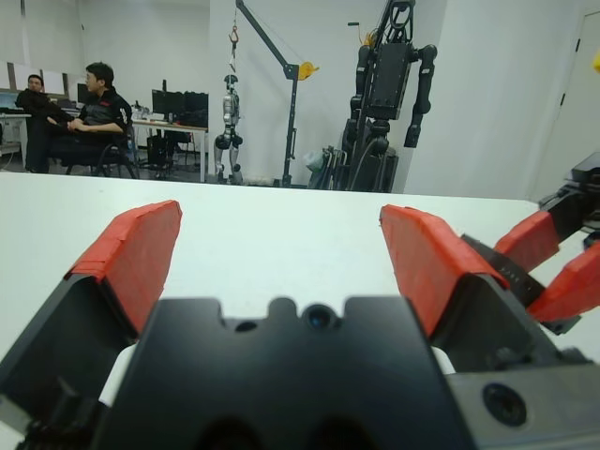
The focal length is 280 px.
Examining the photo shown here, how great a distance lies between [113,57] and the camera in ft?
12.135

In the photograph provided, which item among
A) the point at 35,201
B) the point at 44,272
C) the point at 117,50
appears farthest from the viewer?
the point at 117,50

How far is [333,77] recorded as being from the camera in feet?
9.991

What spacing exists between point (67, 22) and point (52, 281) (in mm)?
4906

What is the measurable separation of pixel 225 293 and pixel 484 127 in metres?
3.058

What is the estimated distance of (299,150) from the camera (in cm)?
333.3

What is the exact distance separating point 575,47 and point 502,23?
689 mm

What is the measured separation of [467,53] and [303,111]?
1.568 m

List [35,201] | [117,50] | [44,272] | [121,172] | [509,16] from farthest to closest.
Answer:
[117,50], [121,172], [509,16], [35,201], [44,272]

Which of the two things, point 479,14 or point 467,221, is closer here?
point 467,221

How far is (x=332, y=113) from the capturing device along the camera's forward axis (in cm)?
316.9

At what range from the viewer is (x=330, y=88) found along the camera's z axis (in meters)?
3.085

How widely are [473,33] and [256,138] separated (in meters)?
2.221

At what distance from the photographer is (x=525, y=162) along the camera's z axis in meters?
2.551

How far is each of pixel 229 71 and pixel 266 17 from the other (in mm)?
651

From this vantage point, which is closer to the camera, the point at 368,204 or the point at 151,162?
the point at 368,204

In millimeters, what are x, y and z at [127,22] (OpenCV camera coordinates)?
(-1981, -2729, 3548)

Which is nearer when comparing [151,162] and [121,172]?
[121,172]

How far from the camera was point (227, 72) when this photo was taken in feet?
10.276

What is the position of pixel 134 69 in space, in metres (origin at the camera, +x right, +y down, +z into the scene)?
(-1.963, -2.205, 3.732)

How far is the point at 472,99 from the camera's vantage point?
7.910 ft

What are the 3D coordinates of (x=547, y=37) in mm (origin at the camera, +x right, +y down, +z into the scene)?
(2176, -1624, 2199)

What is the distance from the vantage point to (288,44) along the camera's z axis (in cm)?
296.4
